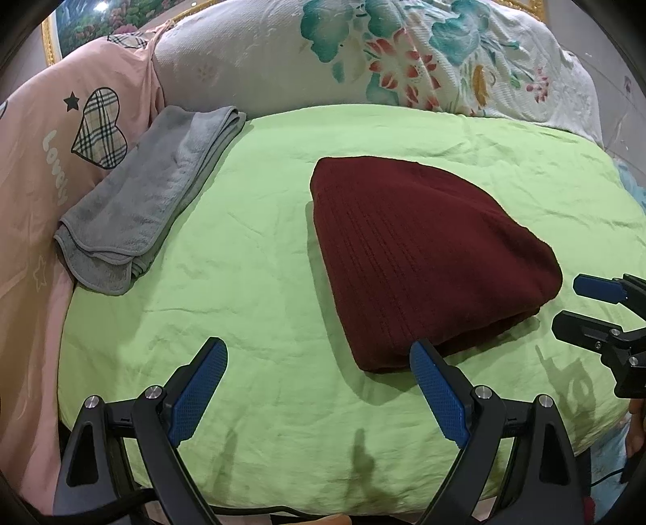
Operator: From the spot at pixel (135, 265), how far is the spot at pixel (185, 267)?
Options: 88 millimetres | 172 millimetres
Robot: 88 millimetres
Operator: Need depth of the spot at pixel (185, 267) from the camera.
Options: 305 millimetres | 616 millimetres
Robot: 305 millimetres
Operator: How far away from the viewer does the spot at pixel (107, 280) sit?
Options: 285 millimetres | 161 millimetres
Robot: 285 millimetres
